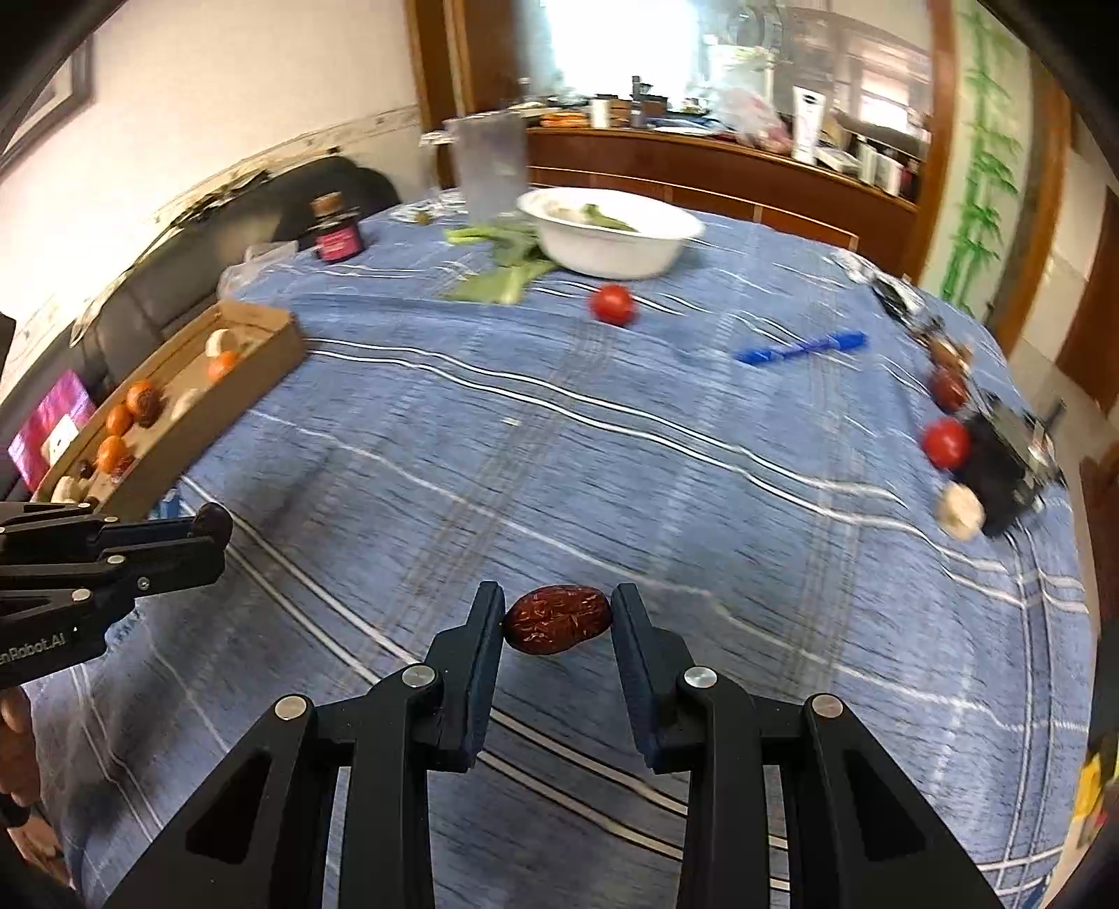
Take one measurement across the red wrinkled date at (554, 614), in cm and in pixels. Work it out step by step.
Actual size ~ 1.9 cm
Edges: (544, 587), (568, 649)
Size in pixels = sqrt((568 - 544)**2 + (649 - 587)**2) = 66 px
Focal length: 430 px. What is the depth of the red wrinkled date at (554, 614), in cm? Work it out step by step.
Distance = focal length * actual size / size in pixels = 430 * 1.9 / 66 = 12.4 cm
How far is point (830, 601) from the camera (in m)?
0.14
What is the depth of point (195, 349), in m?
0.33
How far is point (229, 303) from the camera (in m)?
0.32
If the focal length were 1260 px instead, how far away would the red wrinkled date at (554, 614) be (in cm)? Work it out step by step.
Distance = focal length * actual size / size in pixels = 1260 * 1.9 / 66 = 36.3 cm
